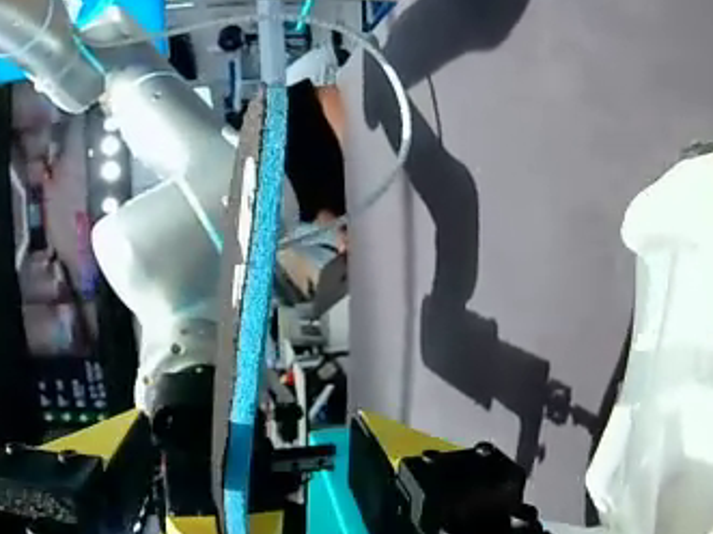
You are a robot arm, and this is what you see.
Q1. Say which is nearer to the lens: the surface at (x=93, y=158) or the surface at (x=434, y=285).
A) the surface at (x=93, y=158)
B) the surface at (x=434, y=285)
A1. B

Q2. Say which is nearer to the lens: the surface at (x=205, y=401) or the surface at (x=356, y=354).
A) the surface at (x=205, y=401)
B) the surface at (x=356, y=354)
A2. A

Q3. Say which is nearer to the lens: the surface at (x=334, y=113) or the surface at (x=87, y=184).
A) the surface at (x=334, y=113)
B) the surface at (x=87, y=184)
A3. A

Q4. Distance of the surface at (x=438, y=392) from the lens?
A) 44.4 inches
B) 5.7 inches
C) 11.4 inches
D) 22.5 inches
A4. D

